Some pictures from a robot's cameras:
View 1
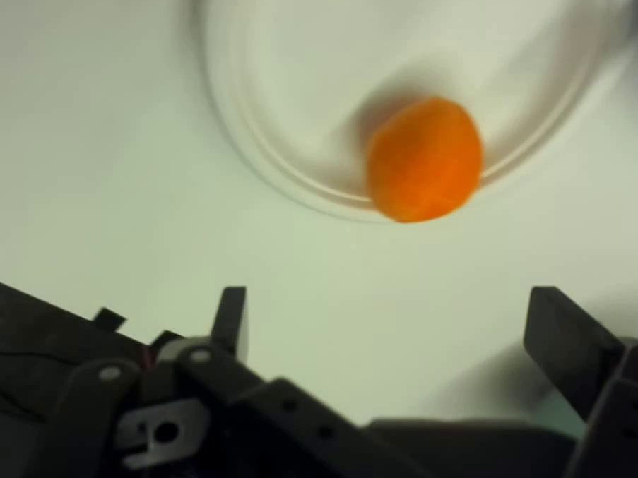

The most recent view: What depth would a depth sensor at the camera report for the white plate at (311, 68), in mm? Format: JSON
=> {"value_mm": 230}
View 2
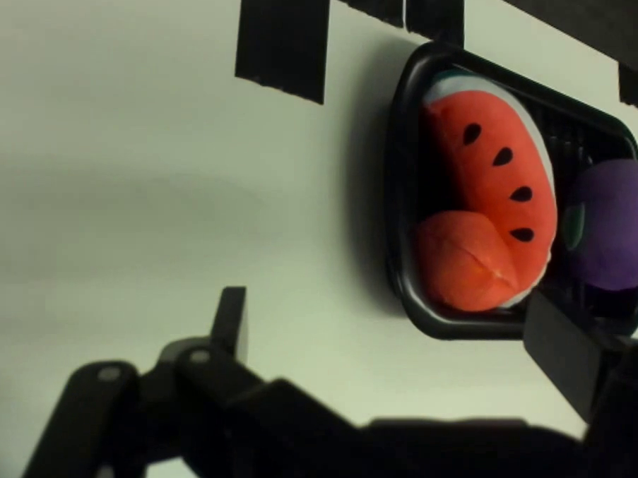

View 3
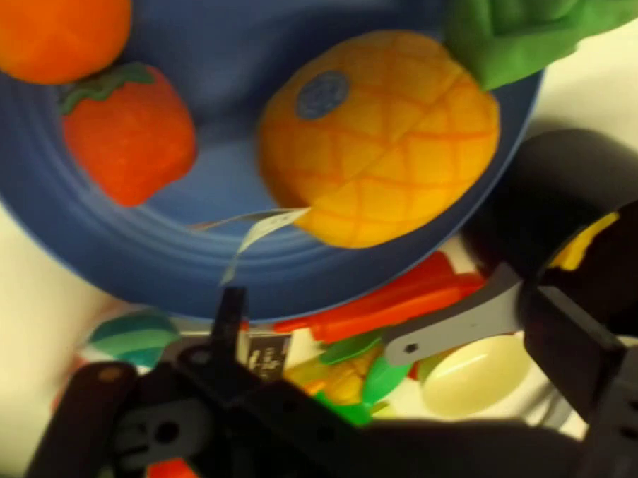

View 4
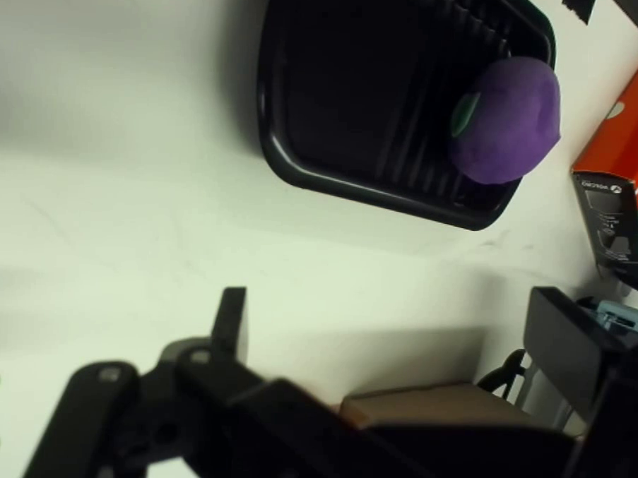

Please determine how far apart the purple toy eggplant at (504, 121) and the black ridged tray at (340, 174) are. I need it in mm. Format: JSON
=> {"value_mm": 120}
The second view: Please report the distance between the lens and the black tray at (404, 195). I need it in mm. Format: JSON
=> {"value_mm": 247}
